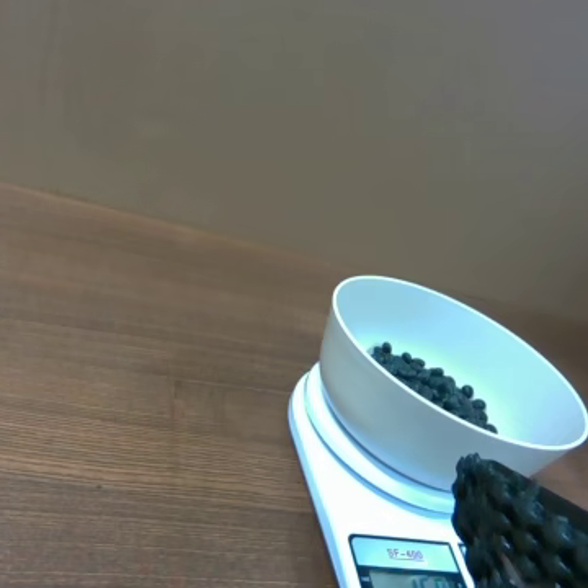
Getting the TCP in line with the scale at pixel (384, 515) takes 4 inches right and 7 inches down.
The separation between the fingertips and the bowl at pixel (391, 311) measures 13 inches.
The scale at pixel (384, 515) lies ahead of the gripper tips, along the gripper axis, by 6 inches.
